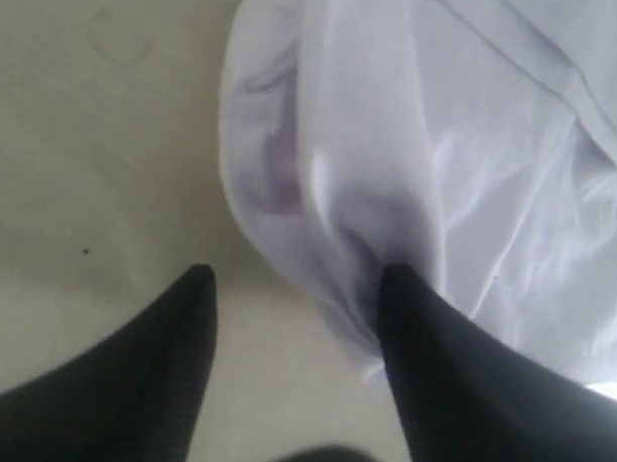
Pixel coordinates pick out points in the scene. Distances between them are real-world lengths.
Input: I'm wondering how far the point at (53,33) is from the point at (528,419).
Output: 10.7 cm
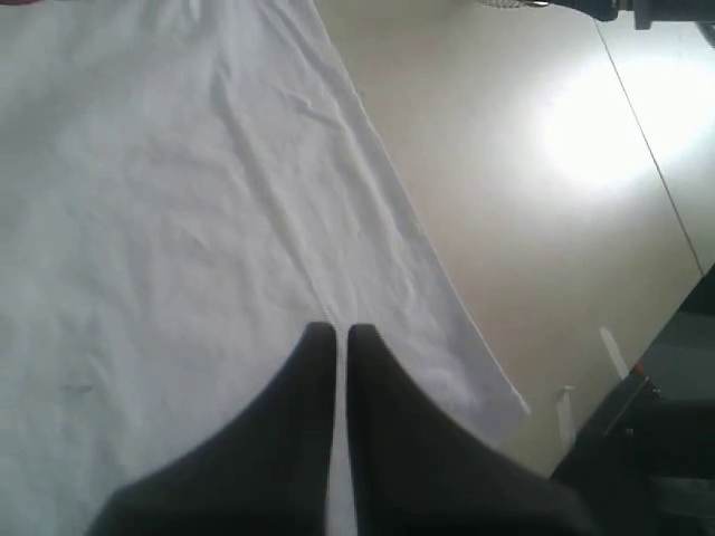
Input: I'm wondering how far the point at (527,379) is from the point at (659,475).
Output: 14.1 cm
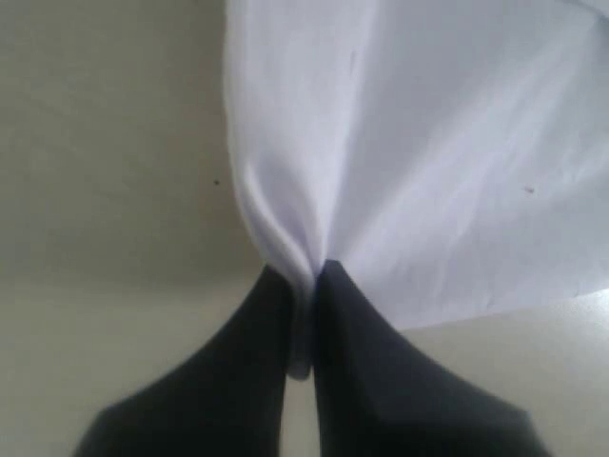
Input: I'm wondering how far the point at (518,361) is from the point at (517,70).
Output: 13.1 cm
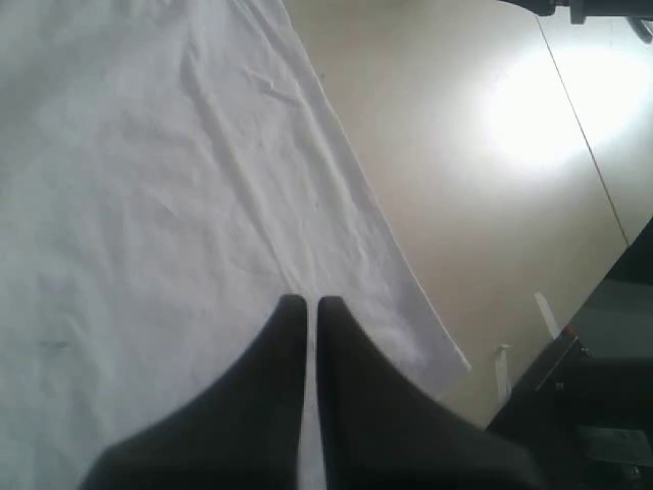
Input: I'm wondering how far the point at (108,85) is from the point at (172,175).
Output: 6.4 cm
